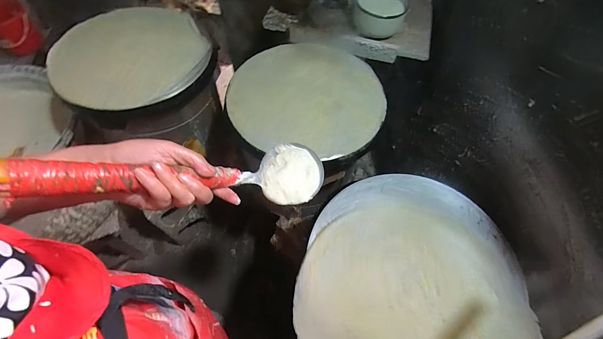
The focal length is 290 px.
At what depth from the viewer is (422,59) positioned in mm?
857

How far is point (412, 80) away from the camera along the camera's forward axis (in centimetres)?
111.3

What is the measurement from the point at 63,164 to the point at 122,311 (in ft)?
0.65

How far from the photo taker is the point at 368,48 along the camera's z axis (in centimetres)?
86.8

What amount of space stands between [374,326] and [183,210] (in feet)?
3.17

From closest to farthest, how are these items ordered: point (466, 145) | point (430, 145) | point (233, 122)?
point (233, 122), point (466, 145), point (430, 145)

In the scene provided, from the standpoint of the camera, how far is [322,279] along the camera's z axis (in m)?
0.51

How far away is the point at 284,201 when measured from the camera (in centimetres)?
42.8

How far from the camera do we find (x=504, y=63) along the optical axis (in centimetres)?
70.2

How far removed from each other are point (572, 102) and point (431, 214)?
33.3 cm

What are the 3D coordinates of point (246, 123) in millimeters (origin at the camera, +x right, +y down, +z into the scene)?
(-127, -108, 665)

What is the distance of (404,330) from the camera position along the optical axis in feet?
1.49

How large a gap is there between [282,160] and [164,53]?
1.630 feet

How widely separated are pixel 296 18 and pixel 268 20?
0.293 ft

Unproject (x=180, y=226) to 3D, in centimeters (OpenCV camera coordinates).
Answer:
(-52.8, 24.6, 124.0)

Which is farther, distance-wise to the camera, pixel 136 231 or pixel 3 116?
pixel 136 231

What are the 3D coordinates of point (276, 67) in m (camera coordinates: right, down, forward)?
(-0.066, -0.269, 0.752)

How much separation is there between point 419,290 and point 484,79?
586 millimetres

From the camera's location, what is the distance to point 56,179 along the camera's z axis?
0.25 meters

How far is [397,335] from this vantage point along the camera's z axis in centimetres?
44.5

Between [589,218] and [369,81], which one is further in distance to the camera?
[369,81]

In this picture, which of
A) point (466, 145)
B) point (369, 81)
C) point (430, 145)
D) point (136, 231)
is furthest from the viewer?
point (136, 231)

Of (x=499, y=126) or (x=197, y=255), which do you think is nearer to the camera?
(x=499, y=126)
